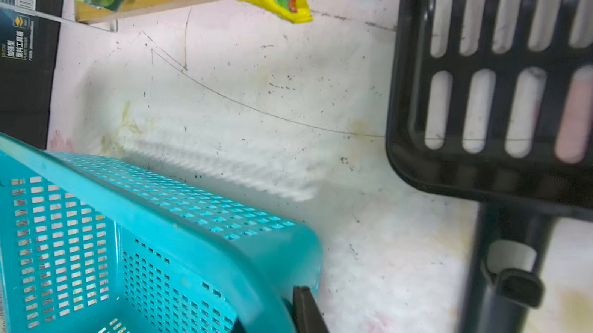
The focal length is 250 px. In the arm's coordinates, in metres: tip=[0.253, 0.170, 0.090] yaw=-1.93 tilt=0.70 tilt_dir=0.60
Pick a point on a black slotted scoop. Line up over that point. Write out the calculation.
Black slotted scoop: pixel (530, 187)
Going straight down, the gripper lands at: (347, 235)
Error right in the picture ~ 0.078 m
Error up in the picture ~ 0.041 m
Picture right, in the arm's axes = (cos(yaw), sin(yaw)) = (cos(-1.93), sin(-1.93)) = (-0.352, -0.936)
Picture up, in the arm's axes = (-sin(yaw), cos(yaw)) = (0.936, -0.352)
Move = error right * picture right + error up * picture up = 0.078 * (-0.352, -0.936) + 0.041 * (0.936, -0.352) = (0.011, -0.087) m
Goal = tip + move = (0.253, 0.170) + (0.011, -0.087) = (0.264, 0.083) m
Length of the move = sqrt(0.011**2 + (-0.087)**2) = 0.088 m
Lined up before moving (within 0.02 m)? 0.088 >= 0.02, so no
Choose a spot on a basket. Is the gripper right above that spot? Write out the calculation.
Basket: pixel (136, 262)
Going straight down, the gripper lands at: (347, 235)
Error right in the picture ~ -0.224 m
Error up in the picture ~ -0.071 m
Picture right, in the arm's axes = (cos(yaw), sin(yaw)) = (cos(-1.93), sin(-1.93)) = (-0.352, -0.936)
Picture up, in the arm's axes = (-sin(yaw), cos(yaw)) = (0.936, -0.352)
Move = error right * picture right + error up * picture up = -0.224 * (-0.352, -0.936) + (-0.071) * (0.936, -0.352) = (0.012, 0.235) m
Goal = tip + move = (0.253, 0.170) + (0.012, 0.235) = (0.265, 0.405) m
Length of the move = sqrt(0.012**2 + 0.235**2) = 0.235 m
Lined up (within 0.02 m)? 0.235 >= 0.02, so no
